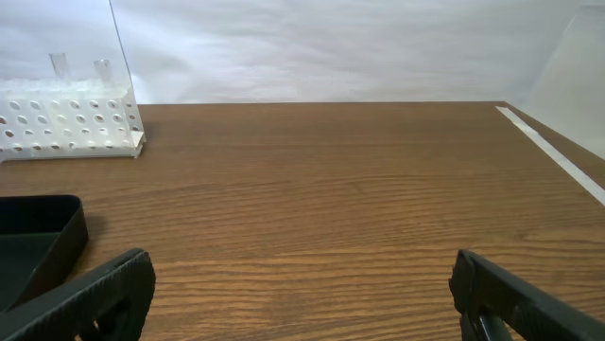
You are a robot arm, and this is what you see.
teleop check: sideways distance from claw to the white perforated plastic test-tube rack seen at [68, 118]?
[A] 32.0 cm left [B] 32.0 cm right
A
How far forward must the end effector still travel before its fingertips draw even with the black rectangular plastic tray seen at [43, 224]?
[A] 14.0 cm [B] 60.8 cm [C] 29.2 cm [D] 6.7 cm
A
How far does the arm still need to advance before the fingertips are even with the white perforated plastic test-tube rack seen at [68, 118]?
[A] 4.2 cm [B] 14.9 cm [C] 7.9 cm [D] 28.0 cm
D
Please report the left/right offset of the black rectangular plastic tray seen at [43, 224] from the gripper.
[A] 26.6 cm left [B] 26.6 cm right
A
